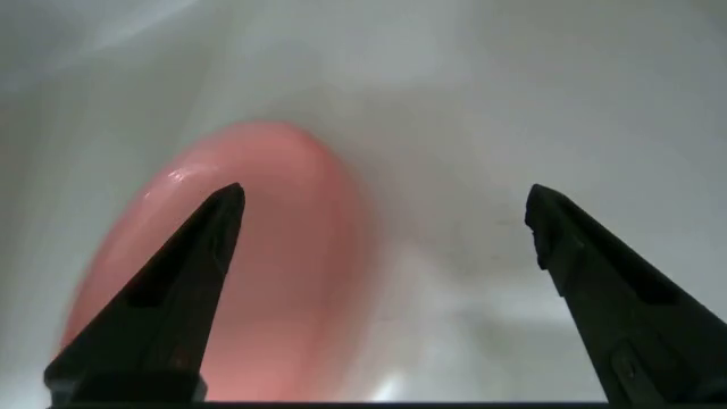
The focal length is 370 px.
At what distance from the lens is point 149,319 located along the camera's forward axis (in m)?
0.071

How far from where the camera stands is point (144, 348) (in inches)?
2.59

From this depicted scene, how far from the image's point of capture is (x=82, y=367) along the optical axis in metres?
0.063

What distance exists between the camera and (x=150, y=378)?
61mm
